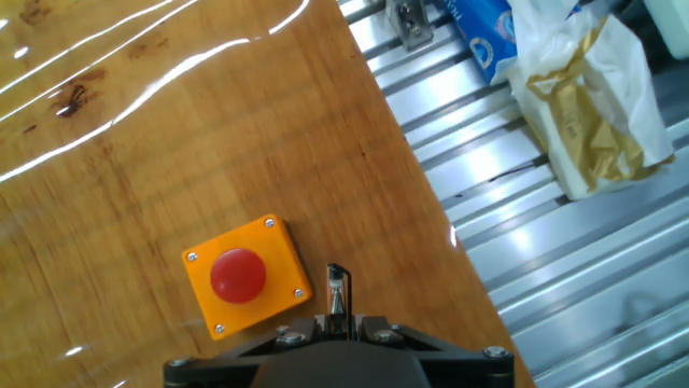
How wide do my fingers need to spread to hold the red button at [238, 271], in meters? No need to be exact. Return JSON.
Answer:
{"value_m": 0.04}
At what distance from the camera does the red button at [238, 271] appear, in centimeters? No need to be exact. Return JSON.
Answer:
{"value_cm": 34}
